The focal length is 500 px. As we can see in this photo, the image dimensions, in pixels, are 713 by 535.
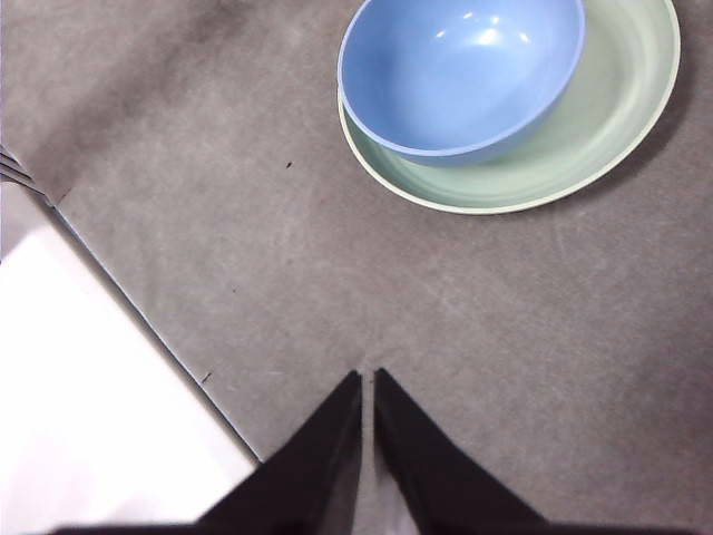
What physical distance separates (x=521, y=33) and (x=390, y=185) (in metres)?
0.128

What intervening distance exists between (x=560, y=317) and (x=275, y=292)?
0.585 ft

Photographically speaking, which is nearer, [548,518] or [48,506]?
[548,518]

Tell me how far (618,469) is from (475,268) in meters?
0.125

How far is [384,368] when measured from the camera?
0.298 meters

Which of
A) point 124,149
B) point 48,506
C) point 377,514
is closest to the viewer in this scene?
point 377,514

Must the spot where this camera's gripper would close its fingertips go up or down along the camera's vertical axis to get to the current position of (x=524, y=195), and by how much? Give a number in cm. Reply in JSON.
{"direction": "up", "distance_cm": 7.0}

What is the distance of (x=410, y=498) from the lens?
75mm

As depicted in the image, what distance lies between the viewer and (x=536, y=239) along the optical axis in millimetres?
291

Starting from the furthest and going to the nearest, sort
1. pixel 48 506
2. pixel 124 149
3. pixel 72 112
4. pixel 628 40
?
pixel 72 112
pixel 124 149
pixel 48 506
pixel 628 40

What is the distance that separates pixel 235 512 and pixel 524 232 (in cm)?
25.7

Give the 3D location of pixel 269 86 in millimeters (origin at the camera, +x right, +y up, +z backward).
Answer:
(-75, 140, -393)

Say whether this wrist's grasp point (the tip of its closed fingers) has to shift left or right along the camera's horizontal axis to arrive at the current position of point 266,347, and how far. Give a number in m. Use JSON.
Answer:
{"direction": "left", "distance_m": 0.065}

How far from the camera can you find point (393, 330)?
0.995 feet

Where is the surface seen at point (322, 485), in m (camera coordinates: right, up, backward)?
(-0.006, -0.032, -0.074)

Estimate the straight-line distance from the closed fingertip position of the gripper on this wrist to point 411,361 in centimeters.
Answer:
17.5

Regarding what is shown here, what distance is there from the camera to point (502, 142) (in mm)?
261

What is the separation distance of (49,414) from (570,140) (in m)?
0.400

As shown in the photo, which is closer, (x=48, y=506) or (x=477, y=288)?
(x=477, y=288)

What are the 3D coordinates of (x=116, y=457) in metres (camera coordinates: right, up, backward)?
(-0.166, -0.128, -0.337)

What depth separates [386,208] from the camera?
0.331m

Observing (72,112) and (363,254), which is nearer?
(363,254)

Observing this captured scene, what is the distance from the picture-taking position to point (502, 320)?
284 mm

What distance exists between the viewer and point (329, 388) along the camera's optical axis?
0.305m

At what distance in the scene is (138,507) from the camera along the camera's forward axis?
1.053 feet

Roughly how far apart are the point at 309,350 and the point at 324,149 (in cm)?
14.3

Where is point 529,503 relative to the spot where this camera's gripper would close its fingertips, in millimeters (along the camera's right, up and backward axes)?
(82, -90, -131)
